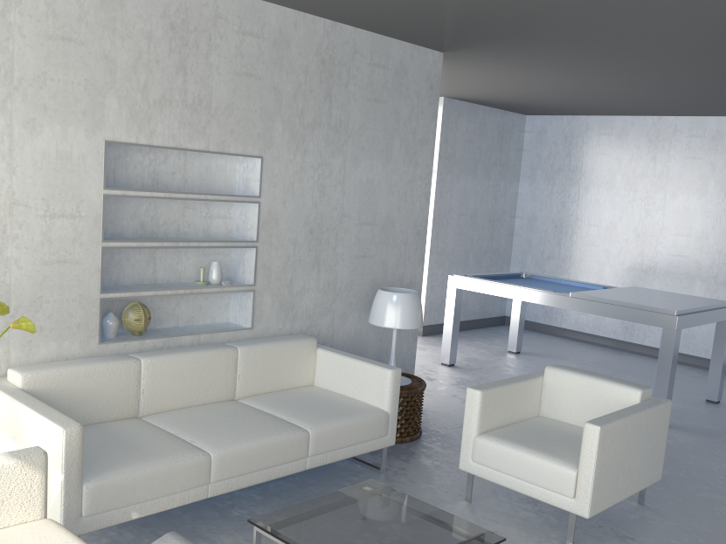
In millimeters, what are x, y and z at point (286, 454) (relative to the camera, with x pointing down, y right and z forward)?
(866, -364, 3666)

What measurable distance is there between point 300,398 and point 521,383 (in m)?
1.20

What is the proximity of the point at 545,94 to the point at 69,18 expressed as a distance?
464cm

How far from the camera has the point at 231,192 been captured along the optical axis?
4.53 m

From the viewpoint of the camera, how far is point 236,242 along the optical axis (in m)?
4.34

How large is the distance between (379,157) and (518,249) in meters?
4.50

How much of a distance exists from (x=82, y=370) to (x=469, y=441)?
6.20 ft

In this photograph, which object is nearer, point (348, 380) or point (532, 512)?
point (532, 512)

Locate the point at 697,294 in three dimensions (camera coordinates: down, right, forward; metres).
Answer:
(0.23, 3.37, 7.69)

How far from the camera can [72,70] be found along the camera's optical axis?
141 inches

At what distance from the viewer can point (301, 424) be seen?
384 centimetres

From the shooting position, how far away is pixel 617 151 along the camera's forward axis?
8262 mm

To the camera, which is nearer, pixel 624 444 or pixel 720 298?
pixel 624 444

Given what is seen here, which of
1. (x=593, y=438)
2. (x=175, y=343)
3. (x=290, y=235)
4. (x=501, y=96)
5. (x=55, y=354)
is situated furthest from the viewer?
(x=501, y=96)

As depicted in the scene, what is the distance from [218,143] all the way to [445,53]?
1.98 meters

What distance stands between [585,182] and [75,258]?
20.4 ft

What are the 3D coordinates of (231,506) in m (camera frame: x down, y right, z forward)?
(1.12, -0.63, 3.69)

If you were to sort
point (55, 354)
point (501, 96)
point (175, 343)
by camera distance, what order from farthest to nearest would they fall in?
point (501, 96), point (175, 343), point (55, 354)

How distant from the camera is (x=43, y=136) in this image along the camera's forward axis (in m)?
3.52

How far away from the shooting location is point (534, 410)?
425 centimetres

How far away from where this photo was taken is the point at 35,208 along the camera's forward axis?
3.54 m

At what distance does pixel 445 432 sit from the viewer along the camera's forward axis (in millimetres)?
5035

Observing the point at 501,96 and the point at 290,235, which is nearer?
the point at 290,235
